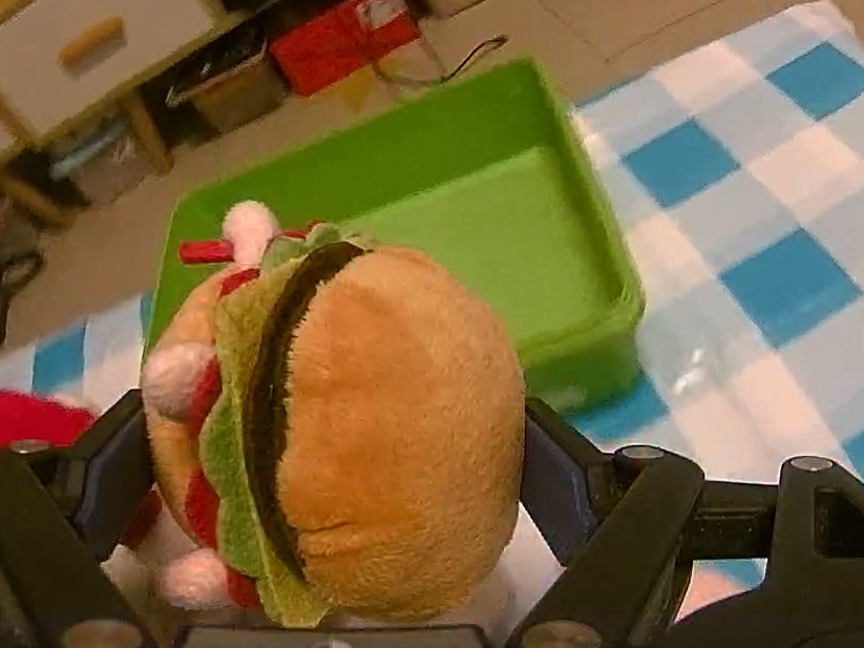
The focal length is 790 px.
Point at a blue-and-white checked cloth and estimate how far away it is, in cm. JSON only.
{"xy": [850, 292], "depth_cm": 30.2}
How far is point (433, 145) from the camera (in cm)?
47.3
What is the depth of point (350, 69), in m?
1.250
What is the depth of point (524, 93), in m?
0.447
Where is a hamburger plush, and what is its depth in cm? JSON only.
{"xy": [332, 400], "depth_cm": 10.2}
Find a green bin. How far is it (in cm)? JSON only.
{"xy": [478, 173], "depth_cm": 48.2}
